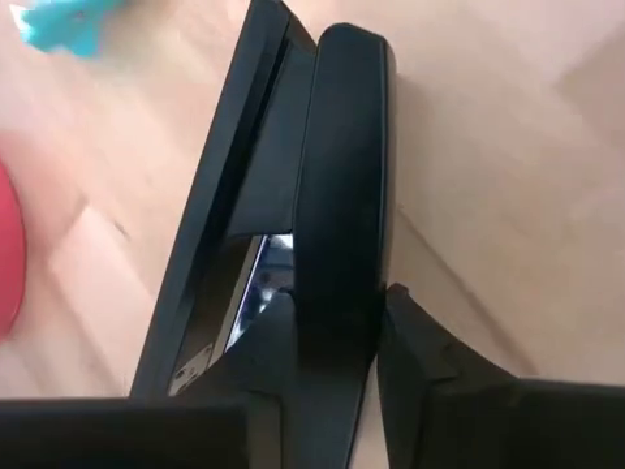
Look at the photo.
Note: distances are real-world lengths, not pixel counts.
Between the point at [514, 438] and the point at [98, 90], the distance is 18 centimeters.
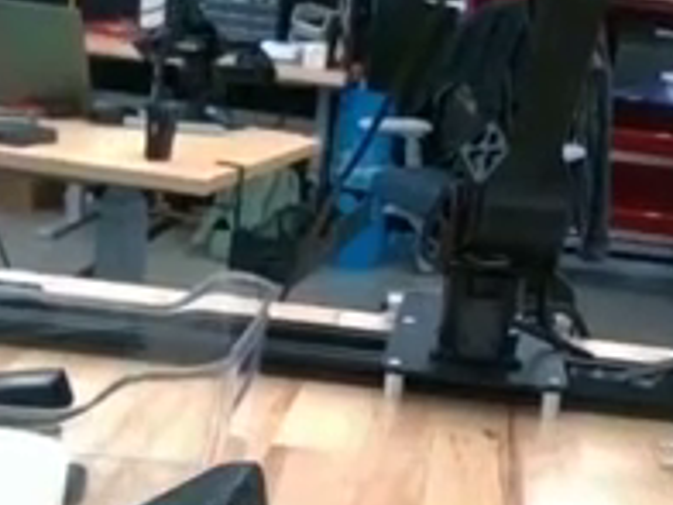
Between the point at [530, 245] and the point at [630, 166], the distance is 422 centimeters.
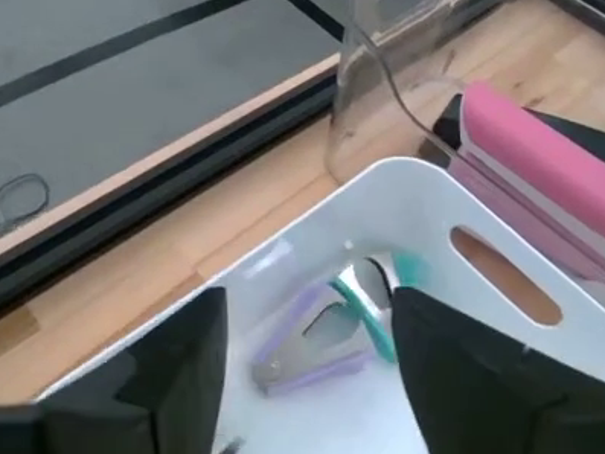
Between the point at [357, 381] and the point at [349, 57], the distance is 16 centimeters.
